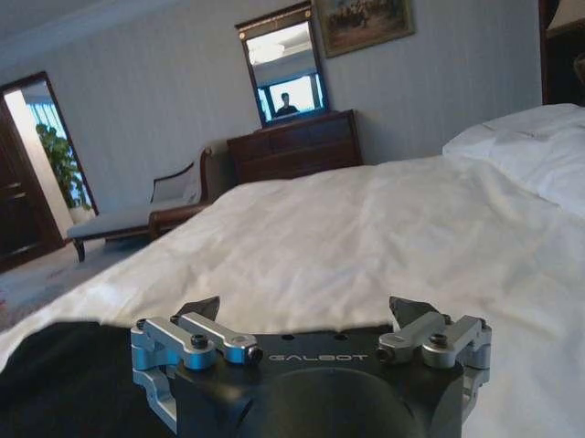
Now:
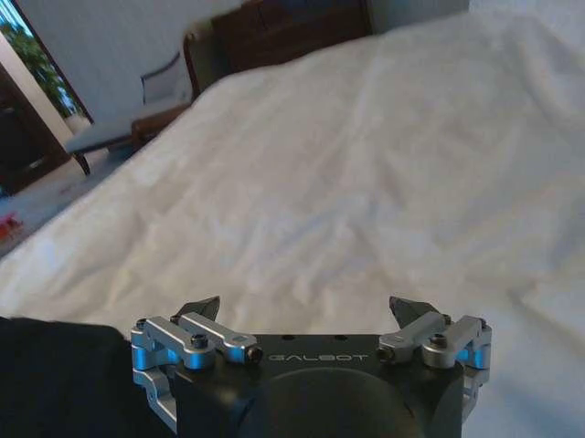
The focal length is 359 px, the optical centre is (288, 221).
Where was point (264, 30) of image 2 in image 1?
[272, 153]
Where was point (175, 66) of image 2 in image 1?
[187, 173]
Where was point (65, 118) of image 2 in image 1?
[70, 208]
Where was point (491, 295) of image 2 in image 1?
[469, 308]
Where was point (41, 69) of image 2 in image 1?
[60, 165]
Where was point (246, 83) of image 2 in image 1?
[263, 189]
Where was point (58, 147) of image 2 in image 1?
[56, 233]
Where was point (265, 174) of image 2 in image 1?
[295, 246]
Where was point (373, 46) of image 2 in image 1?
[369, 171]
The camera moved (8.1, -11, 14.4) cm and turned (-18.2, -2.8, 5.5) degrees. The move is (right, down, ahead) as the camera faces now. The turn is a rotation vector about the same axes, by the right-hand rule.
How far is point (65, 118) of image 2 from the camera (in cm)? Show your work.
In image 1: (70, 208)
Lens distortion: small
With the camera's turn undone = (70, 208) rotated by (18.2, 2.8, -5.5) degrees = (77, 112)
Disparity in x = 77 - 65 = 12 px
Pixels from centre = 77 - 288 = -211 px
Depth = (focal length * move right - pixels from centre * move ahead) / disparity = (359 * 8.1 - (-211) * 14.4) / 12 = (2907.9 - (-3038.4)) / 12 = 5946.3 / 12 = 495.5 cm
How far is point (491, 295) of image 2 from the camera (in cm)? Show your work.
In image 1: (469, 308)
Lens distortion: small
With the camera's turn undone = (469, 308) rotated by (18.2, 2.8, -5.5) degrees = (490, 174)
Disparity in y = 174 - 295 = -121 px
Pixels from centre = 174 - 221 = -47 px
Depth = (focal length * move down - pixels from centre * move ahead) / disparity = (359 * (-11) - (-47) * 14.4) / (-121) = (-3949 - (-676.8)) / (-121) = -3272.2 / (-121) = 27.0 cm
